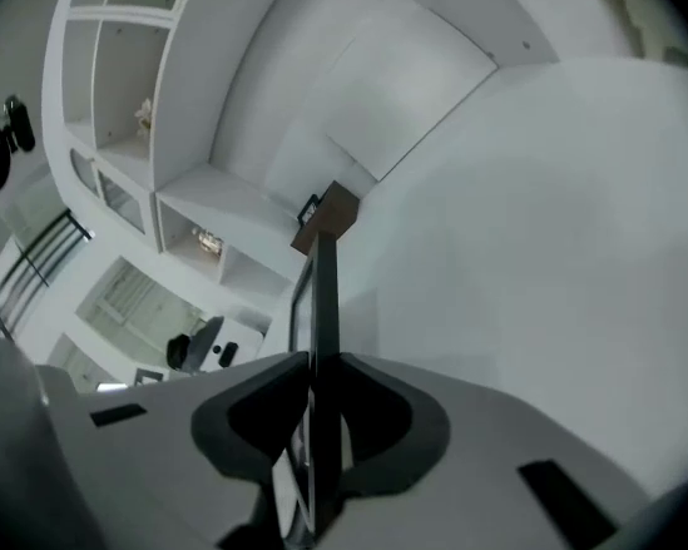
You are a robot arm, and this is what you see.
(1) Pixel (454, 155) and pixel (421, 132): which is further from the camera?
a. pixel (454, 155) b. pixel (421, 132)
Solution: b. pixel (421, 132)
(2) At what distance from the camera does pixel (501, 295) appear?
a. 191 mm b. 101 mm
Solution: b. 101 mm
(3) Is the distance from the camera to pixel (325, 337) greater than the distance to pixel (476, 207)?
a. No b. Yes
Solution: a. No
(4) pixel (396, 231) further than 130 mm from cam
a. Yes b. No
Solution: a. Yes
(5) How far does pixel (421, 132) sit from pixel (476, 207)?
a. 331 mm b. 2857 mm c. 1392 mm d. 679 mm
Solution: a. 331 mm
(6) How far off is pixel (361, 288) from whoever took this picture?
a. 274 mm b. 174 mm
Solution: a. 274 mm
